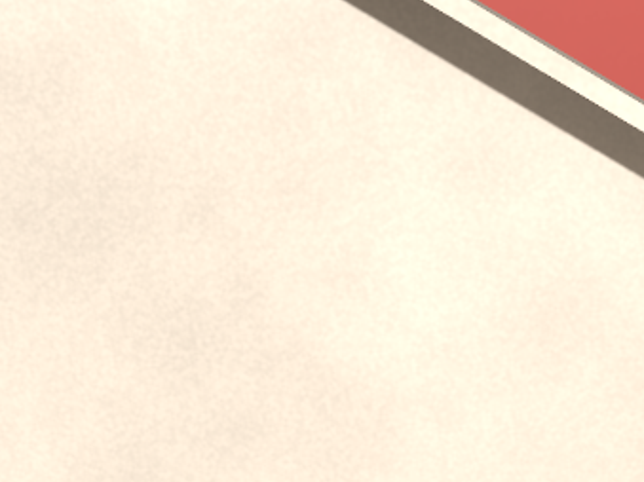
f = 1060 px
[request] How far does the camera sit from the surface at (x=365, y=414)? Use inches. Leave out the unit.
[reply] 5.4
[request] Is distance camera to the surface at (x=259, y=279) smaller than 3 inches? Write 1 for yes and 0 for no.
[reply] 0
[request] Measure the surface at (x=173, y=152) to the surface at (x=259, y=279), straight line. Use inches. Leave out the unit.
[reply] 0.7
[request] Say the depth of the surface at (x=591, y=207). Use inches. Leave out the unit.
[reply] 5.0
